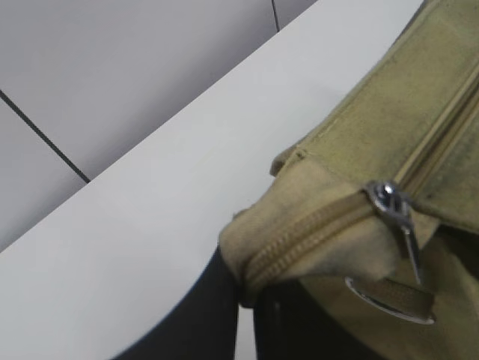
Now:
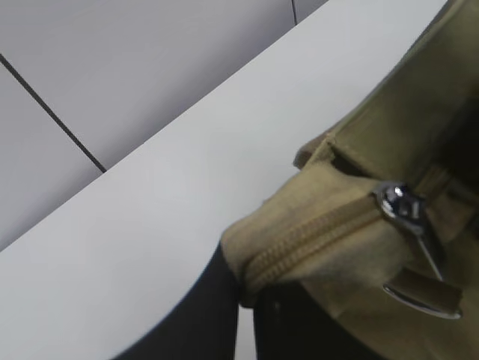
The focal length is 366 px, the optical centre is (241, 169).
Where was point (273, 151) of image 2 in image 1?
[257, 158]
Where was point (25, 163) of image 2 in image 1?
[6, 177]
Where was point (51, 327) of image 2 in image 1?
[36, 342]
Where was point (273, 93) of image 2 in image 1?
[256, 100]
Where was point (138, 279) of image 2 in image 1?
[124, 291]
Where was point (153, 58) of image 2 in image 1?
[136, 68]
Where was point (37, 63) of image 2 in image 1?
[16, 76]
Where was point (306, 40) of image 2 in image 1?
[288, 46]
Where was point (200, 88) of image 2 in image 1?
[185, 96]
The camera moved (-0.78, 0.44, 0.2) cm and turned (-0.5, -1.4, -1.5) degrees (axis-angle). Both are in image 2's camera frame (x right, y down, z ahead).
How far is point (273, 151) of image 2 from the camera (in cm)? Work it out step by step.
Match in image 1: (257, 158)
Lens distortion: small
With the camera's turn undone = (257, 158) rotated by (0.5, 1.4, 1.5) degrees = (266, 155)
Shift in x = 266 − 273 = -7 px, too small to triangulate
Depth ≈ 42.1 cm
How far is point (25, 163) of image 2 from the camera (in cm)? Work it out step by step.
Match in image 1: (6, 177)
Lens distortion: small
With the camera's turn undone = (6, 177) rotated by (0.5, 1.4, 1.5) degrees = (18, 168)
Shift in x = 18 − 25 = -7 px, too small to triangulate
Depth ≈ 42.7 cm
